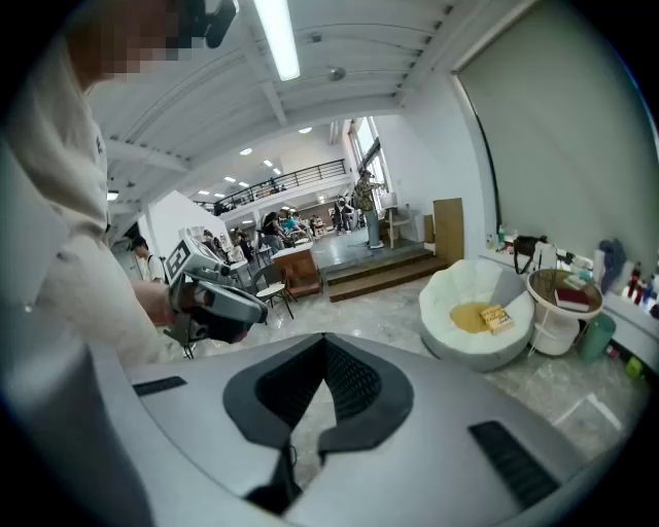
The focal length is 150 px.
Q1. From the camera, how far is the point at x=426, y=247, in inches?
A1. 101.7in

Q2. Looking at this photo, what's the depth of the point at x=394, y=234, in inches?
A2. 137.4in

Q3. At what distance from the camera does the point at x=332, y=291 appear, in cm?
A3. 220.0cm

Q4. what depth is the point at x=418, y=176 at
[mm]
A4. 2396mm

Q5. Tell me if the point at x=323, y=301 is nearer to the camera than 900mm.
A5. No

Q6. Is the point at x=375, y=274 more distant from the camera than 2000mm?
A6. Yes

